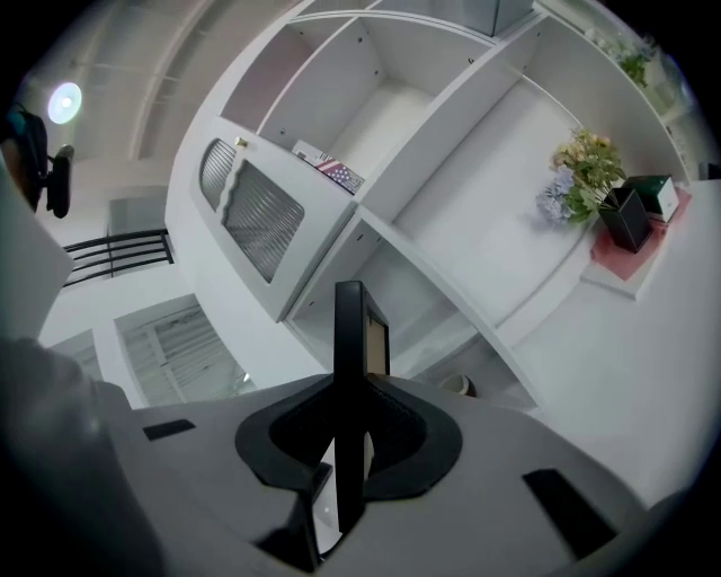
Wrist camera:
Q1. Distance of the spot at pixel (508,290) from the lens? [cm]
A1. The spot at pixel (508,290) sits about 38.4 cm away.

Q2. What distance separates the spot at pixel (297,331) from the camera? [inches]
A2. That's 14.3 in.

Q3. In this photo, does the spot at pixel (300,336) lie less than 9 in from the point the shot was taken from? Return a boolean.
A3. false

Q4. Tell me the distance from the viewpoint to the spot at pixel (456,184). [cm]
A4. It's roughly 38.0 cm from the lens.

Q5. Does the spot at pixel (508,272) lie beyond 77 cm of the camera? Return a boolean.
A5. false

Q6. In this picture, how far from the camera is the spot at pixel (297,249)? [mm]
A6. Its depth is about 289 mm.

